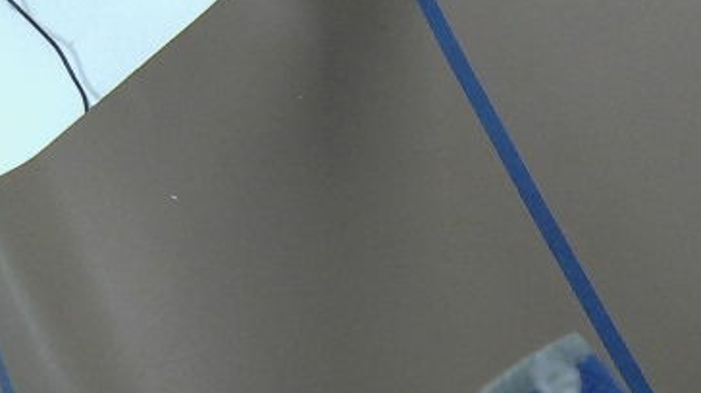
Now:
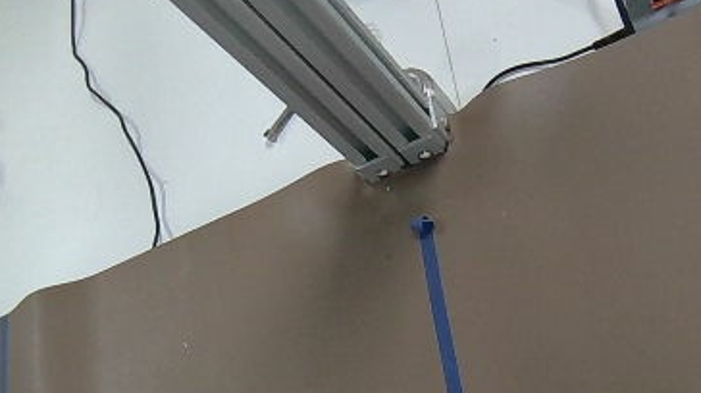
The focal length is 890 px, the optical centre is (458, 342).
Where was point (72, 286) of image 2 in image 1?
[15, 173]
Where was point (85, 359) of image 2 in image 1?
[62, 247]
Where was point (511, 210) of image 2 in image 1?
out of view
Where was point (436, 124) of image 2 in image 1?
out of view
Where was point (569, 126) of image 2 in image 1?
out of view
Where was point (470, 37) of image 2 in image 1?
out of view
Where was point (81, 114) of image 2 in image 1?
out of view
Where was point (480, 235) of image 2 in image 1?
out of view
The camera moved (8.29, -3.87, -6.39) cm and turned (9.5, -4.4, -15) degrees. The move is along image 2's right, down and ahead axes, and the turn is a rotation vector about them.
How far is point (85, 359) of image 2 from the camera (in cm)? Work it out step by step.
Same point in image 1: (62, 247)
Lens distortion: small
Without the rotation = (62, 247) rotated by (-9.5, 4.4, 15) degrees = (162, 308)
Parallax in x = 162 − 85 = 77 px
Pixels from centre = 162 − 458 = -296 px
Depth = (focal length × move right − pixels from centre × move ahead) ÷ parallax = (890 × 8.29 − (-296) × (-6.39)) ÷ 77 = (7378.1 − 1891.44) ÷ 77 = 5486.66 ÷ 77 = 71.3 cm
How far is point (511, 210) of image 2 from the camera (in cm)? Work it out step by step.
Same point in image 1: out of view, so can't triangulate
Depth ≈ 57.8 cm
